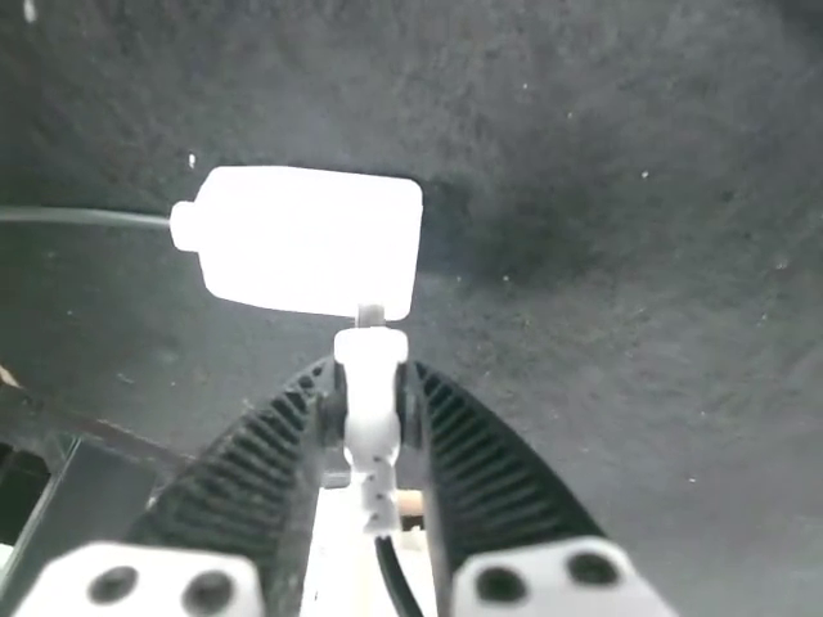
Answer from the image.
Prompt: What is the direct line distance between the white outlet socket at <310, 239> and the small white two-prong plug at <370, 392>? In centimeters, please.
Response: 3.6cm

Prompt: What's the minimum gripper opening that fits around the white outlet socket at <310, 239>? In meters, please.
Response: 0.034m

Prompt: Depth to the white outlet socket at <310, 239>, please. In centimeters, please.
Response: 12.9cm

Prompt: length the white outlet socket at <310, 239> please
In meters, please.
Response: 0.059m

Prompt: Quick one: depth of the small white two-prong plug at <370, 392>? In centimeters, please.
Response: 12.5cm

